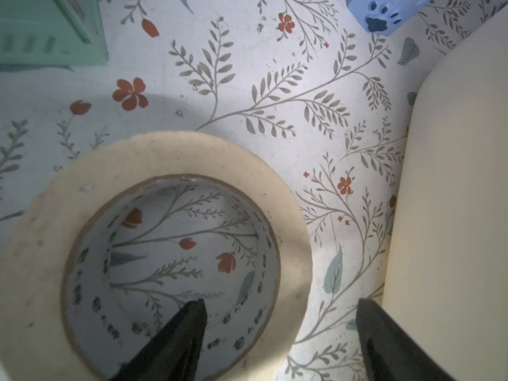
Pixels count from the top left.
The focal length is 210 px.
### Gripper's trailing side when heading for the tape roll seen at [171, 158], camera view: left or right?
right

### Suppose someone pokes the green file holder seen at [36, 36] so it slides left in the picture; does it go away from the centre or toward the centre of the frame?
away from the centre

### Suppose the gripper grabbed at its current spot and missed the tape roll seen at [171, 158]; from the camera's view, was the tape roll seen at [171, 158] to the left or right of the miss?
left

